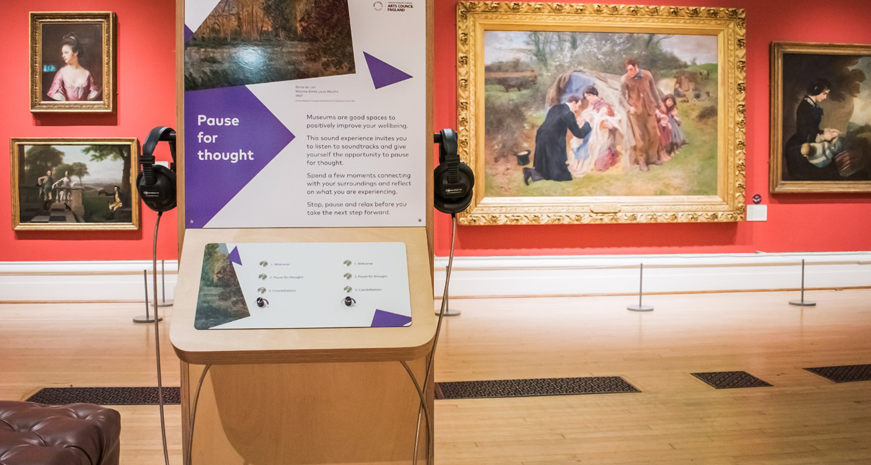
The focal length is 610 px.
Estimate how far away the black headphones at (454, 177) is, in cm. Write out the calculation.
Endpoints: (454, 130), (454, 215)
True size ~ 26.5 cm
Apparent size = 215 - 130 = 85 px
Depth = focal length * true size / apparent size = 610 * 26.5 / 85 = 190.2 cm
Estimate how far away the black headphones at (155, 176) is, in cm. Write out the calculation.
Endpoints: (158, 126), (158, 212)
True size ~ 26.4 cm
Apparent size = 212 - 126 = 86 px
Depth = focal length * true size / apparent size = 610 * 26.4 / 86 = 187.3 cm
